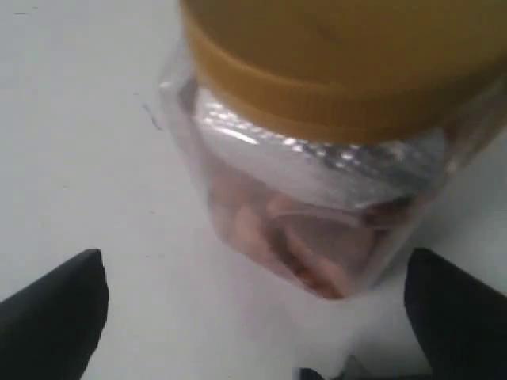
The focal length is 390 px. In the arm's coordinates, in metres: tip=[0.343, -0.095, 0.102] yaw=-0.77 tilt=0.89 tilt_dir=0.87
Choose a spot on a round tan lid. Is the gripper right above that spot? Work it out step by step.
Round tan lid: at (333, 71)
Where the gripper would land: (269, 325)
Offset right in the image ≈ 0.019 m
Offset up in the image ≈ 0.021 m
Image right, in the arm's axes = (cos(yaw), sin(yaw)) = (cos(-0.77), sin(-0.77)) = (0.718, -0.696)
Image up, in the arm's axes = (-sin(yaw), cos(yaw)) = (0.696, 0.718)
Move = offset right * image right + offset up * image up = 0.019 * (0.718, -0.696) + 0.021 * (0.696, 0.718) = (0.028, 0.002) m
Target = tip + move = (0.343, -0.095) + (0.028, 0.002) = (0.371, -0.093) m
Length of the move = sqrt(0.028^2 + 0.002^2) = 0.028 m
Lined up (within 0.02 m)? 0.028 >= 0.02, so no
